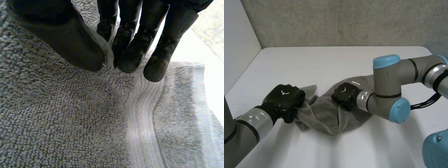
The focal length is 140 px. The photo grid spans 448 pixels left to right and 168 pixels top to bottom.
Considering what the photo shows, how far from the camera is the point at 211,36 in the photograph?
56.9cm

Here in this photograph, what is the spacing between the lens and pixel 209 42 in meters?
0.57

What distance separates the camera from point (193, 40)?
1.824 ft

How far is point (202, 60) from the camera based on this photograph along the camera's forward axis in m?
0.46

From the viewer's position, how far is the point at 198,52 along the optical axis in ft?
1.62

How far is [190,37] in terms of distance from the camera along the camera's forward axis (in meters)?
0.57

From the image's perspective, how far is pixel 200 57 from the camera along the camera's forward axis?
47.0cm

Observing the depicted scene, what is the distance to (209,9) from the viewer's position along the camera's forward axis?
585mm

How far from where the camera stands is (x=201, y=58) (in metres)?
0.47
